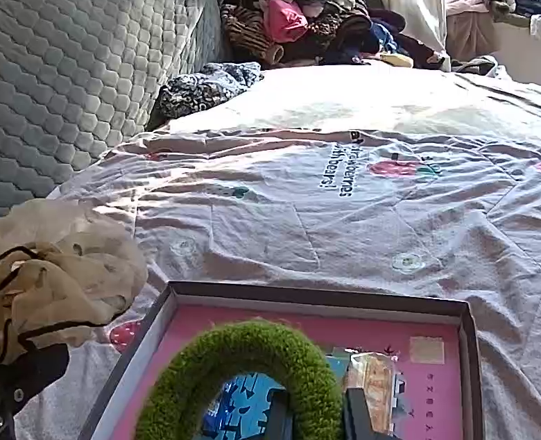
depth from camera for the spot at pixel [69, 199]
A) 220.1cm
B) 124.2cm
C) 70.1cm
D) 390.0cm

C

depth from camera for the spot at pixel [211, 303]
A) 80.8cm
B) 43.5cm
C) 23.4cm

B

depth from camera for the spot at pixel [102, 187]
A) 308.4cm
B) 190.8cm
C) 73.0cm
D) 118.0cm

C

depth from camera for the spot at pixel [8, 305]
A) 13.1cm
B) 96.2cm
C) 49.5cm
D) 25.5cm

A

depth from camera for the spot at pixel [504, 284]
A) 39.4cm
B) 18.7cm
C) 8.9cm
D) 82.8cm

A

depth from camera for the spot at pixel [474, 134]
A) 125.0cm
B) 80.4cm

B

